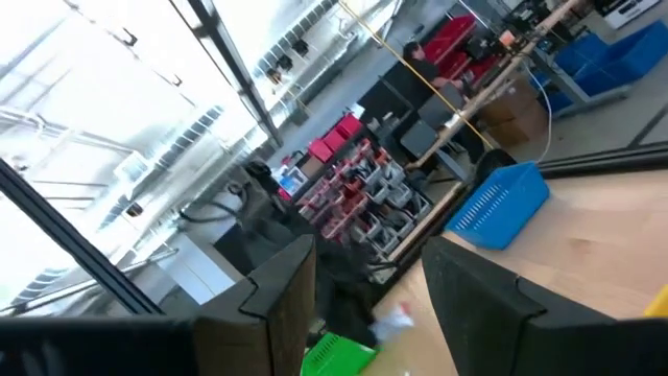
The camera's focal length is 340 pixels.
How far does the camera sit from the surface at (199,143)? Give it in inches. 157.4
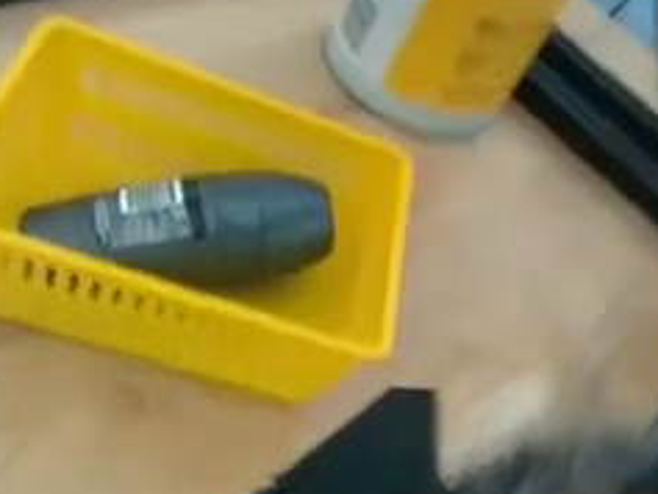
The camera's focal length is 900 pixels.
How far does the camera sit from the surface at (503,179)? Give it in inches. 19.4
